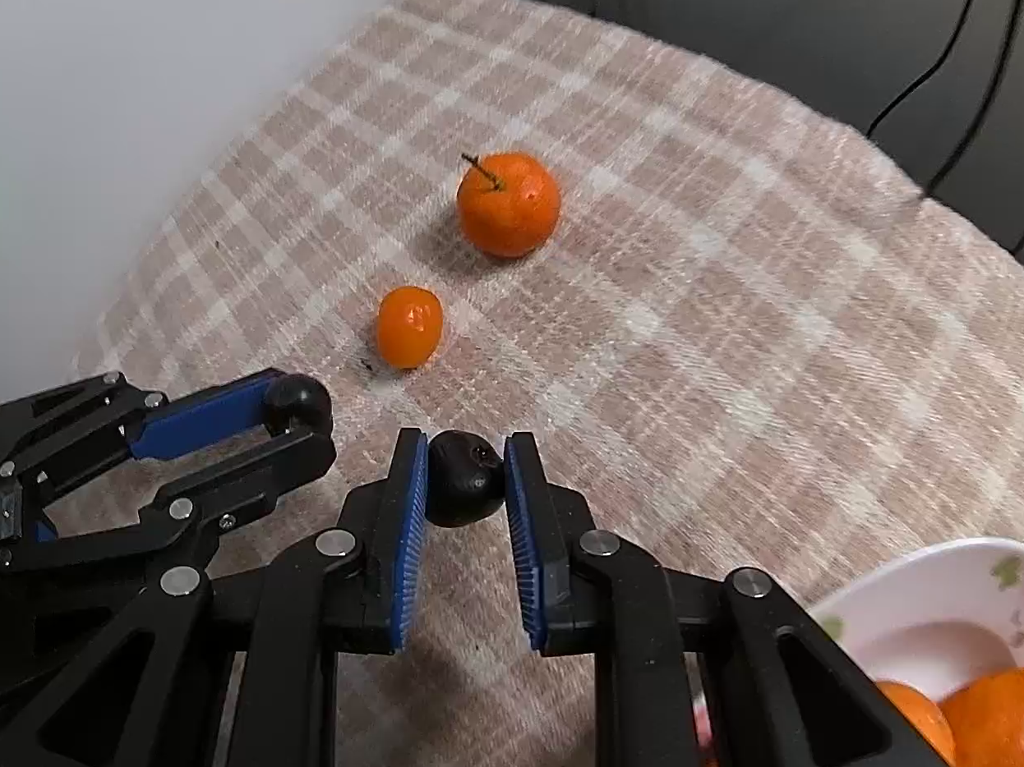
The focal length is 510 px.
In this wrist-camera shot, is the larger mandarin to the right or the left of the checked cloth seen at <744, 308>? Left
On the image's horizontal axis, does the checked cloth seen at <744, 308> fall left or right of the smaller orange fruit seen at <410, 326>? Right
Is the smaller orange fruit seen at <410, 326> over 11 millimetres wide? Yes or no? Yes
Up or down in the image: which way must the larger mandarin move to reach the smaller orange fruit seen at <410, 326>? Down
